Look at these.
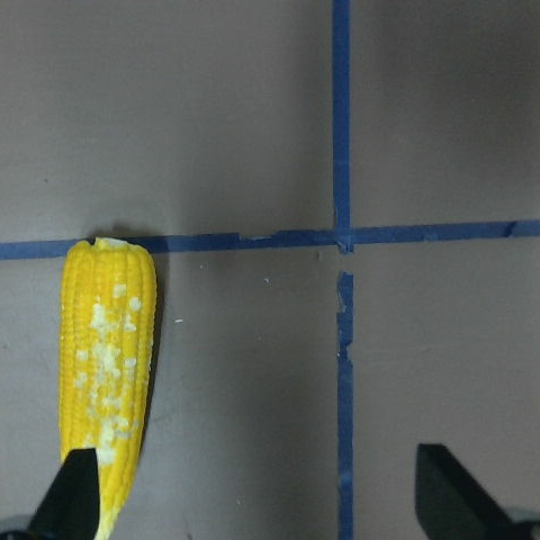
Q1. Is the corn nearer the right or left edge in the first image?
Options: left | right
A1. left

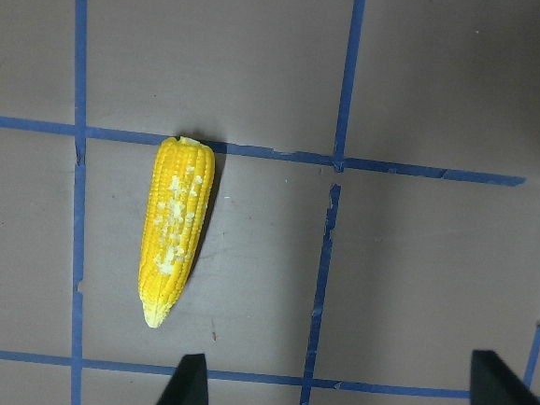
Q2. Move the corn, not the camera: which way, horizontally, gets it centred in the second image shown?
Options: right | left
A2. right

